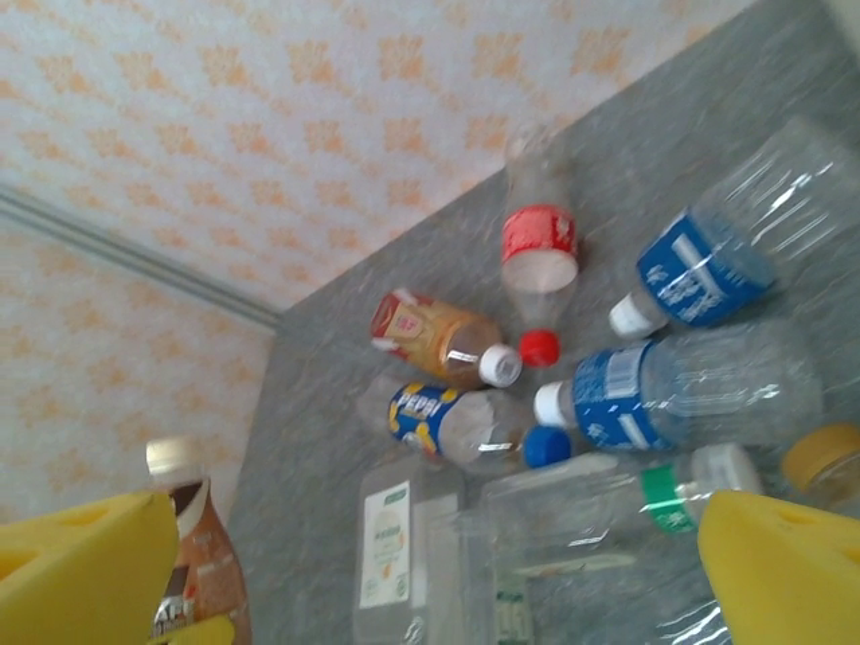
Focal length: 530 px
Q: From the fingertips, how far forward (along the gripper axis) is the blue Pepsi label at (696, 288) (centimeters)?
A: approx. 21.4 centimeters
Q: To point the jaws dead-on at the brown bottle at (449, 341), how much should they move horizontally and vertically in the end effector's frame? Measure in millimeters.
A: right 11 millimeters, then down 137 millimeters
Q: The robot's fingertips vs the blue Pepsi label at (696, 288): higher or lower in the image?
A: lower
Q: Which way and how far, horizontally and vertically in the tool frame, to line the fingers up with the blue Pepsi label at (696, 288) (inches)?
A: right 6.0 inches, then down 1.8 inches
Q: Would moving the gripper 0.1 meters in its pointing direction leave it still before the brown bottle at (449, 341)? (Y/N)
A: Y
